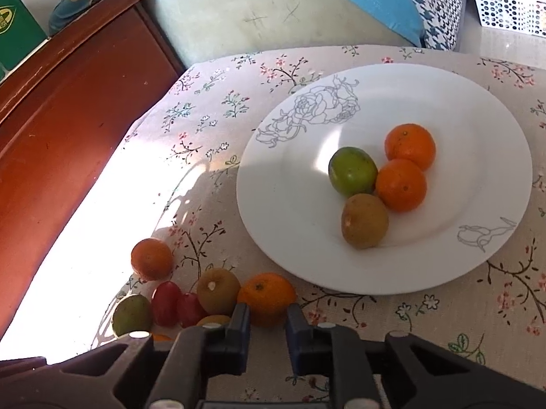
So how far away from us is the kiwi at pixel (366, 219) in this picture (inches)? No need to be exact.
7
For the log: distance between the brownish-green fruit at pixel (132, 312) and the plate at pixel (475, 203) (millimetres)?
227
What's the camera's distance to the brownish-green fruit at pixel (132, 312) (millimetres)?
209
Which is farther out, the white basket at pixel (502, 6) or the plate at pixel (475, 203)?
white basket
